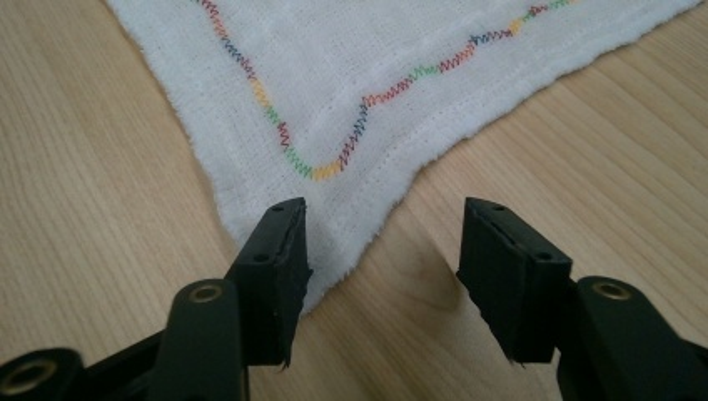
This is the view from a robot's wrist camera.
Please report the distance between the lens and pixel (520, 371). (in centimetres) Around 10.2 cm
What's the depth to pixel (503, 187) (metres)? Around 0.125 m
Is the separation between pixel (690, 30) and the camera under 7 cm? Nope
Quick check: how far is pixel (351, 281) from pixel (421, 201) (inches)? Around 1.4 in
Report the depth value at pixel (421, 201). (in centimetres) Around 12.1 cm
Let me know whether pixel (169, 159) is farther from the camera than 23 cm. Nope
